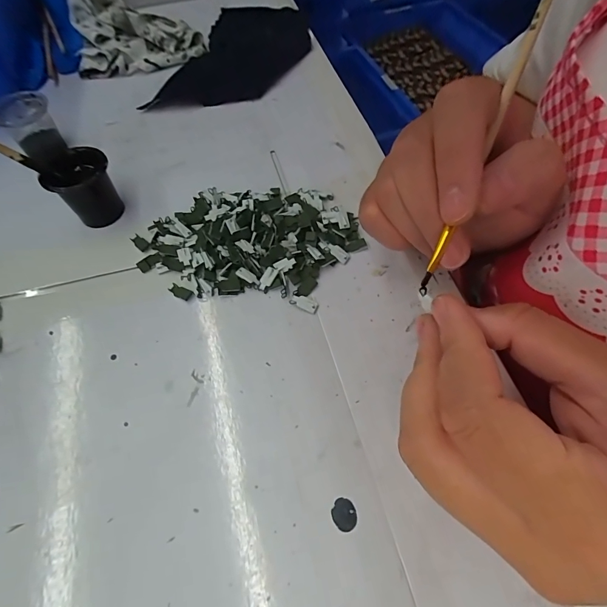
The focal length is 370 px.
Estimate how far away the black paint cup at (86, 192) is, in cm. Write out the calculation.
Opposite edges: (68, 152), (120, 217)
Actual span ≈ 5.1 cm
Span in the image = sqrt((120 - 68)^2 + (217 - 152)^2) = 83 px
Distance = focal length * actual span / span in the image = 370 * 5.1 / 83 = 22.7 cm
